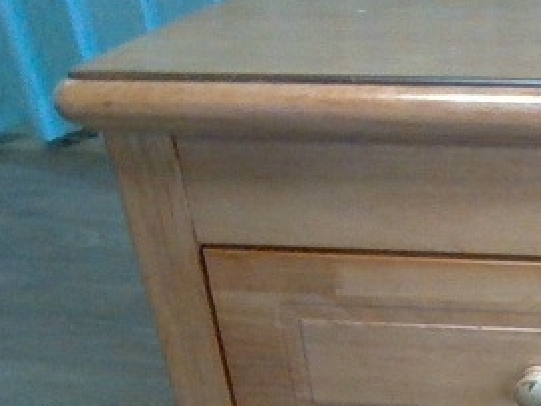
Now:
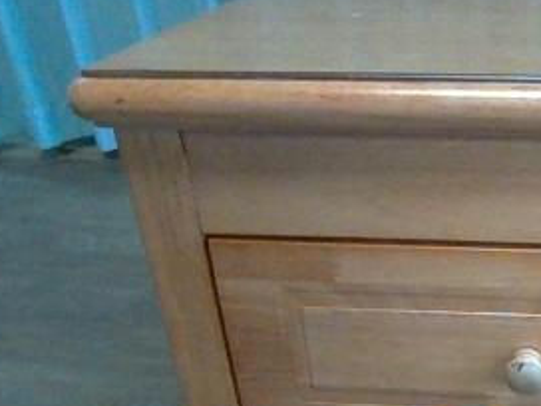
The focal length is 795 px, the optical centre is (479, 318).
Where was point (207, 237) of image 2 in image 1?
[203, 247]
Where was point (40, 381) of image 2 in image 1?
[40, 380]
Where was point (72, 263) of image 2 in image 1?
[74, 258]
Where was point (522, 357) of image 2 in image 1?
[532, 375]
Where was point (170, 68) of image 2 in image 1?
[160, 70]
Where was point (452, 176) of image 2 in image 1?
[460, 185]
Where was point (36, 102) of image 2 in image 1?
[39, 94]
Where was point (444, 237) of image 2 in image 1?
[451, 250]
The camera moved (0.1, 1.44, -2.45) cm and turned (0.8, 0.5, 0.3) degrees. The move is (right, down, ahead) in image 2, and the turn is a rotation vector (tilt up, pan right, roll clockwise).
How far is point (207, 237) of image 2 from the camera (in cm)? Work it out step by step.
Match in image 1: (203, 247)
Lens distortion: small
With the camera's turn undone = (203, 247) rotated by (-0.8, -0.5, -0.3) degrees = (195, 259)
Disparity in y = 259 - 237 = 22 px
Pixels from centre = 259 - 318 = -59 px
Depth = (focal length * move down - pixels from centre * move ahead) / disparity = (795 * 1.44 - (-59) * (-2.45)) / 22 = (1144.8 - 144.55) / 22 = 1000.25 / 22 = 45.5 cm
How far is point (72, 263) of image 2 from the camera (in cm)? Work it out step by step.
Match in image 1: (74, 258)
Lens distortion: small
With the camera's turn undone = (74, 258) rotated by (-0.8, -0.5, -0.3) degrees = (65, 271)
Disparity in y = 271 - 263 = 8 px, too small to triangulate
Depth ≈ 135.8 cm
